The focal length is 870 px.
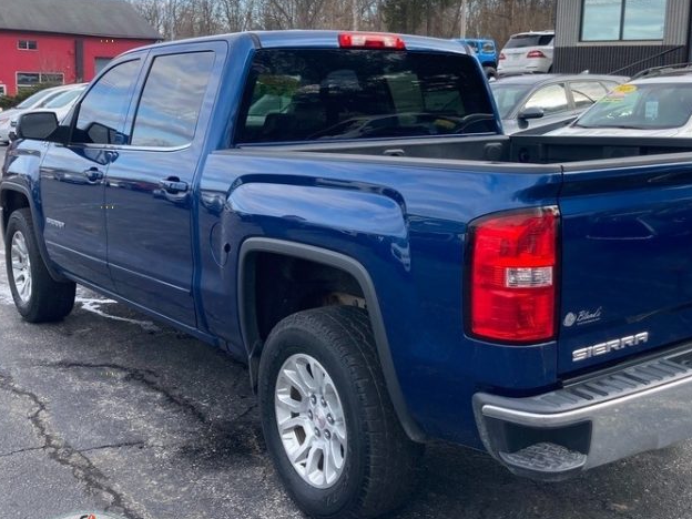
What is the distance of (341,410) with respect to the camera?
3353 millimetres

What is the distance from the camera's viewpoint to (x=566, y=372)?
2.81m

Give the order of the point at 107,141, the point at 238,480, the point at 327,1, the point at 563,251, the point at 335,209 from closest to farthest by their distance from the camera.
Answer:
the point at 563,251 < the point at 335,209 < the point at 238,480 < the point at 107,141 < the point at 327,1

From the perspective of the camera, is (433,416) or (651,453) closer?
(433,416)

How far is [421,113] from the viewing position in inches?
187

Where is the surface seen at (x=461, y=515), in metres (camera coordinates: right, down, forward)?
(0.47, 1.04, 3.59)

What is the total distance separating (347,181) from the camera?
323 centimetres

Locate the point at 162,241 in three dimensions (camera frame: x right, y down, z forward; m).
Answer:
(-0.93, -0.10, 4.52)

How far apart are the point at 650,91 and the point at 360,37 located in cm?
698

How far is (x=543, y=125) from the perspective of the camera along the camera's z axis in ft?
39.6

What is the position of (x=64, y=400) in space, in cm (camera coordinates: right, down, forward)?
(-153, 77, 496)

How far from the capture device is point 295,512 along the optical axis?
3.67 meters

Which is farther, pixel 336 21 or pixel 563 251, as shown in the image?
pixel 336 21

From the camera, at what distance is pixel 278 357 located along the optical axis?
3.63 m

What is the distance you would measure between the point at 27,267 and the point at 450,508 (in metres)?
4.08

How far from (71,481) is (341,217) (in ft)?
5.88

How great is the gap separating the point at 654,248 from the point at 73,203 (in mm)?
3781

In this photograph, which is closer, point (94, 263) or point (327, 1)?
point (94, 263)

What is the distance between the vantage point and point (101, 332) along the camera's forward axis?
6.29 m

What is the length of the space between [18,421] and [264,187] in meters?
2.01

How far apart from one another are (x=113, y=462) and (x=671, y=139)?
314cm

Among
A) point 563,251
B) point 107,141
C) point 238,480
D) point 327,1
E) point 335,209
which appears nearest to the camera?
point 563,251

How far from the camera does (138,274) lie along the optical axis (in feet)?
15.8
